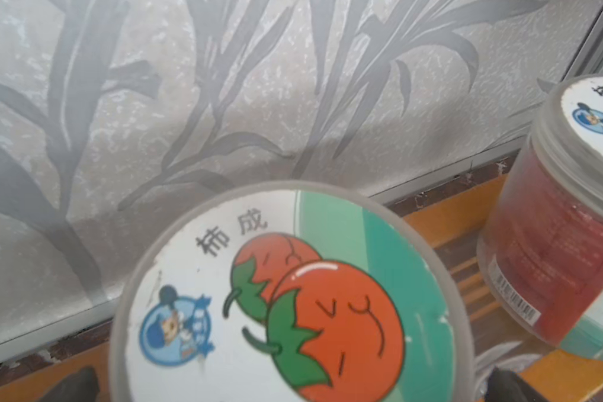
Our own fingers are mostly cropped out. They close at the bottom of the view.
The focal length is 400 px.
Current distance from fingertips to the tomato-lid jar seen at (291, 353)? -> Around 1.6 centimeters
